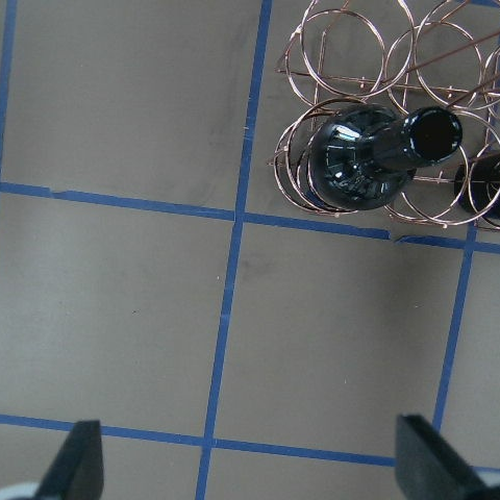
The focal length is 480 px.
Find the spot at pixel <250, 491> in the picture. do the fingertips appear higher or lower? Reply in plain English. In the picture, the fingertips appear higher than the spot at pixel <250, 491>.
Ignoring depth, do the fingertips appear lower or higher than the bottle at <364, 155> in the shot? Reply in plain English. The fingertips are lower in the shot.
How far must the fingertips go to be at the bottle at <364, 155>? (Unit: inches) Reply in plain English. 7.6 inches.
